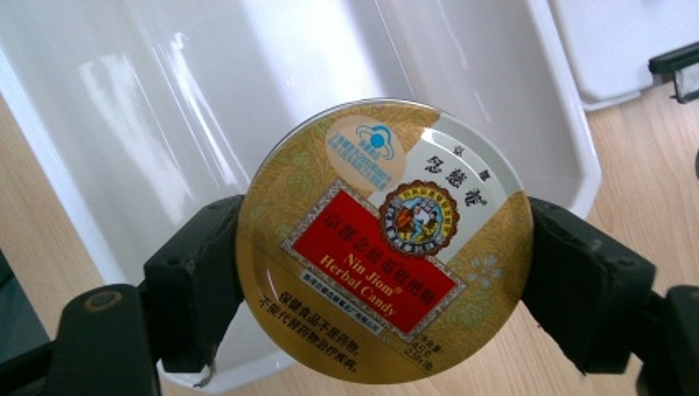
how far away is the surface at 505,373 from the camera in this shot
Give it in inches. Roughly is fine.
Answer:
11 inches
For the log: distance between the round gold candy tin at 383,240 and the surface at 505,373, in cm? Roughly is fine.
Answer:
26 centimetres
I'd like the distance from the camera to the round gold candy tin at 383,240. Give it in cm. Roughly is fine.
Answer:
8 centimetres
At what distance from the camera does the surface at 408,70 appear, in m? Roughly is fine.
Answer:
0.25 metres
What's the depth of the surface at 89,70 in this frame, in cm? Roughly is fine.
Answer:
23 centimetres
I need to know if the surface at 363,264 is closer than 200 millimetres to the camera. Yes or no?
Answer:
yes
